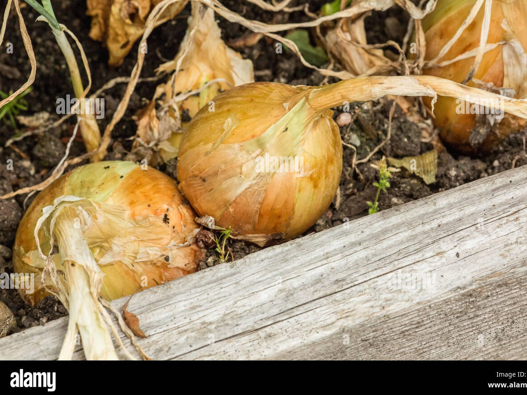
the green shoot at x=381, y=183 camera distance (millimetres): 356
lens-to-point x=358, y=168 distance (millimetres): 377
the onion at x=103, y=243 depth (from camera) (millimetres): 319
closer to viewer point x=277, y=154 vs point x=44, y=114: point x=277, y=154
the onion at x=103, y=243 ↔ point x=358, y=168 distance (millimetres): 129
